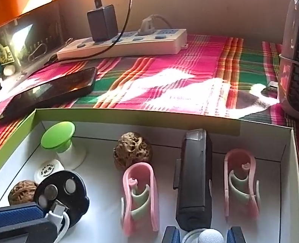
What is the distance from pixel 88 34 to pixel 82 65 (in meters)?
0.228

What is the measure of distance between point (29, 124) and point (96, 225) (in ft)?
0.442

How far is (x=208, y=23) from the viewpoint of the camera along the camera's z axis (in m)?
0.457

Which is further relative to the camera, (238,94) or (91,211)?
(238,94)

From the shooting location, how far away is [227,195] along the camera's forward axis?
12.5 centimetres

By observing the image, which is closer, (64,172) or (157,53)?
(64,172)

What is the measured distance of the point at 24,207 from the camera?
0.122 metres

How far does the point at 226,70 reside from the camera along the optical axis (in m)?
0.299

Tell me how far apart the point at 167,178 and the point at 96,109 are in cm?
8.4

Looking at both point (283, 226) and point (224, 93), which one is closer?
point (283, 226)

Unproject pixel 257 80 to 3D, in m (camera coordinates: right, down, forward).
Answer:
(0.131, -0.056, 0.268)

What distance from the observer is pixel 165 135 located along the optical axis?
18.3 cm

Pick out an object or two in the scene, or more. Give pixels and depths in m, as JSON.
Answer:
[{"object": "black bar", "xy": [194, 179], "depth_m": 0.128}]

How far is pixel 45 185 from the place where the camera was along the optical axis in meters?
0.146

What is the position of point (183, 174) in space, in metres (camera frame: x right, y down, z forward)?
(0.020, 0.031, 0.134)

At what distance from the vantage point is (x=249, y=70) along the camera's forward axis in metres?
0.295

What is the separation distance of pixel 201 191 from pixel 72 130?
0.386 feet

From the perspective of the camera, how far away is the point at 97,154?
20.0 centimetres
